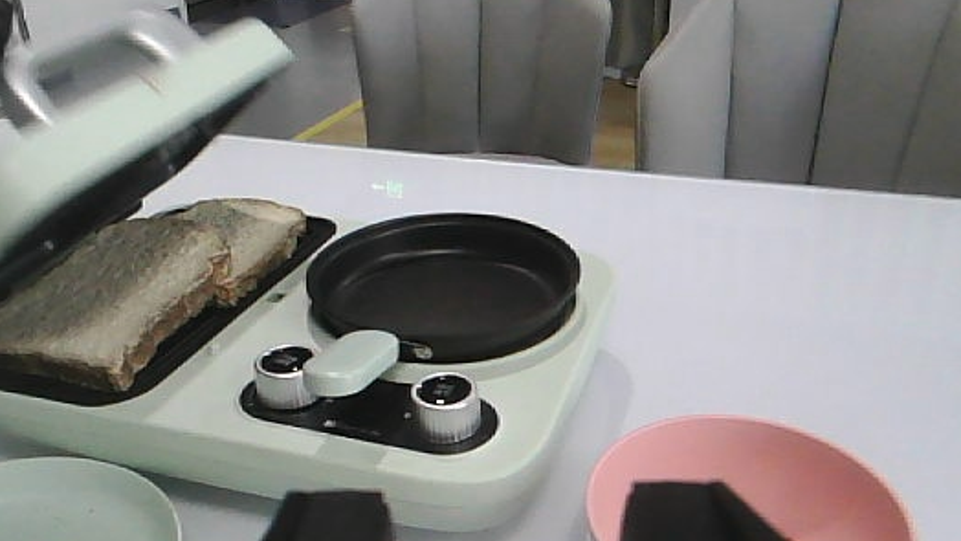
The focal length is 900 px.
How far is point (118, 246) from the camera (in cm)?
54.1
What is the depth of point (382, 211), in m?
0.822
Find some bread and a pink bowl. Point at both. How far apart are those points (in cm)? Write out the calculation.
Bread: at (94, 318), depth ≈ 48.3 cm
Pink bowl: at (815, 492), depth ≈ 41.9 cm
Difference in the image plane ≈ 36.9 cm
Depth difference = 48.3 - 41.9 = 6.4 cm
Distance = sqrt(difference in the image plane^2 + depth difference^2) = sqrt(36.9^2 + 6.4^2) = 37.5 cm
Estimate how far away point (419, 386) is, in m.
0.429
